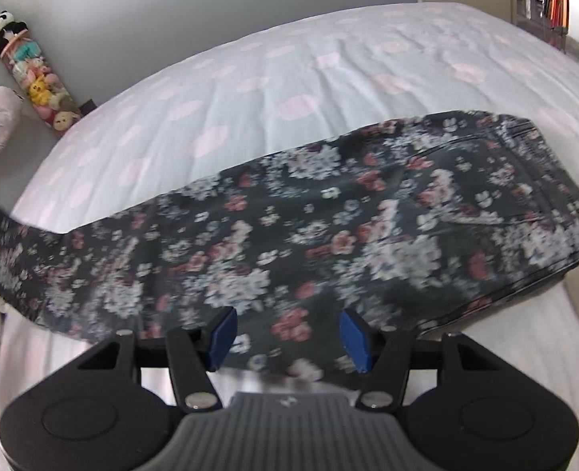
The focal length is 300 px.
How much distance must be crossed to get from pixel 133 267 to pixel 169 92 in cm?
57.6

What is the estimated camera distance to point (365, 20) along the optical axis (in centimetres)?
67.2

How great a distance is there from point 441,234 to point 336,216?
9.9cm

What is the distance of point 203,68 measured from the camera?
28.59 inches

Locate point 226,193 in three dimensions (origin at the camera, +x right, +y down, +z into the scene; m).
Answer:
(-0.073, -0.048, 0.338)

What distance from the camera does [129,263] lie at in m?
0.315

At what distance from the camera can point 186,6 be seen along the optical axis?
123.3cm

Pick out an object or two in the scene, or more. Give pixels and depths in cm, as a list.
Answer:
- spotted bed (295,74): 51.6 cm

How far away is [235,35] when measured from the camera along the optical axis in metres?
1.410

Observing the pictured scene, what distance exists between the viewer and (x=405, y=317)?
0.635 ft

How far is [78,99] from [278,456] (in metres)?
2.361

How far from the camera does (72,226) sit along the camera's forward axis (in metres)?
0.444

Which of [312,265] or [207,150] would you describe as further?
[207,150]

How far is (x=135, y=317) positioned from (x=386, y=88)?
454 mm

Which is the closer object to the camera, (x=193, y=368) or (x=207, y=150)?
(x=193, y=368)

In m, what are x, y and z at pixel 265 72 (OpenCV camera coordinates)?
(-0.051, -0.342, 0.561)

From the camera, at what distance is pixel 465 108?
33.2cm

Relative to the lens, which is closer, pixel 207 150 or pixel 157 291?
pixel 157 291
